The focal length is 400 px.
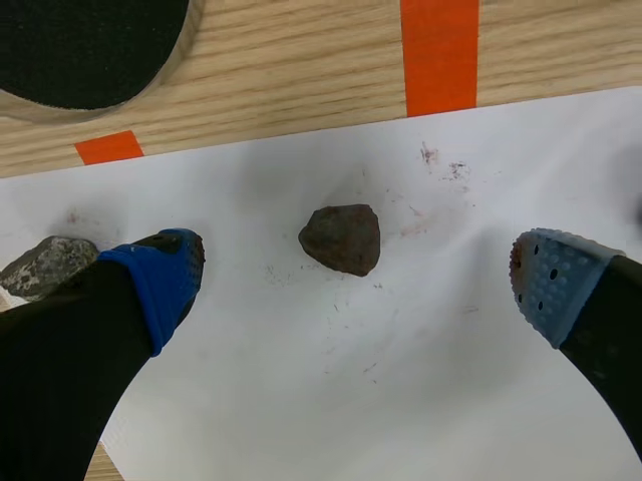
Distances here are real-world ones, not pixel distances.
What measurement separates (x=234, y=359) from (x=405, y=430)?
0.285ft

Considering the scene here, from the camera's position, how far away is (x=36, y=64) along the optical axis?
109 mm

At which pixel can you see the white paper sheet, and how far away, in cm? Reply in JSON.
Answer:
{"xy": [401, 401], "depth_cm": 17.4}

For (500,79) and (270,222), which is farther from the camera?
(270,222)

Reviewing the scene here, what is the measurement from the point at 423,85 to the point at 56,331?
0.347 ft

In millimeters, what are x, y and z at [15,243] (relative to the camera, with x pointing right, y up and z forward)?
(-112, 2, 142)

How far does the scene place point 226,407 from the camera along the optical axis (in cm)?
18.0

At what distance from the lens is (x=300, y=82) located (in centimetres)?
11.3

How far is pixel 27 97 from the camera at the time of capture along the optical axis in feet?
0.37

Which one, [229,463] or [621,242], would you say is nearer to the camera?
[621,242]

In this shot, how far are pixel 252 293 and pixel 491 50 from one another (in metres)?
0.11

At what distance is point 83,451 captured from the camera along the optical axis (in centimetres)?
6.9

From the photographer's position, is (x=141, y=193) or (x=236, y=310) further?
(x=236, y=310)

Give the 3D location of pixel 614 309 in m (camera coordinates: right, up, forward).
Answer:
(0.056, -0.012, 0.076)

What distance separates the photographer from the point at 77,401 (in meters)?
0.07

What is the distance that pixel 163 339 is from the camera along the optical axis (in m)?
0.09

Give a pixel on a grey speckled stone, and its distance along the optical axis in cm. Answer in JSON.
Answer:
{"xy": [40, 265], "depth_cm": 12.4}

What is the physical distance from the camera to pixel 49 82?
0.366 feet

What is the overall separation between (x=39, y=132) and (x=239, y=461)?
17.0cm
